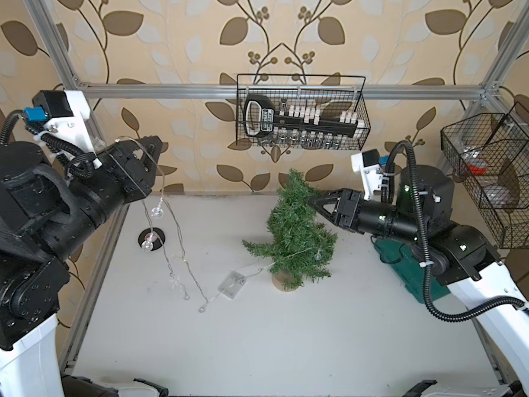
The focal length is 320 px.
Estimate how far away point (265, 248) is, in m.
0.808
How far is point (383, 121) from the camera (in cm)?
103.6
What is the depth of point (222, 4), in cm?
78.5
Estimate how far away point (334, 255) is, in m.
0.849
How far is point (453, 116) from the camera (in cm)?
101.3
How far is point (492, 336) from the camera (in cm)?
43.4
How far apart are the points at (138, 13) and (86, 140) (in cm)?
63.2
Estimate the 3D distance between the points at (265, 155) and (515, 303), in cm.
85.9
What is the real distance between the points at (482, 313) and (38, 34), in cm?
110.3
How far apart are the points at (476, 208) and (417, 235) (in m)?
0.407
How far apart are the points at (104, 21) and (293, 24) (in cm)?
48.7
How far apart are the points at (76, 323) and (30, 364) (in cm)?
73.5
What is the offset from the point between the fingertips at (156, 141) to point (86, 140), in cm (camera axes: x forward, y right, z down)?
-9.1, -5.1, 2.3
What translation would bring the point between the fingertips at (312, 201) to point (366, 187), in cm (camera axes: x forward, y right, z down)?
-7.2, 7.9, -1.8
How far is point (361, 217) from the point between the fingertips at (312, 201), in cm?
11.0
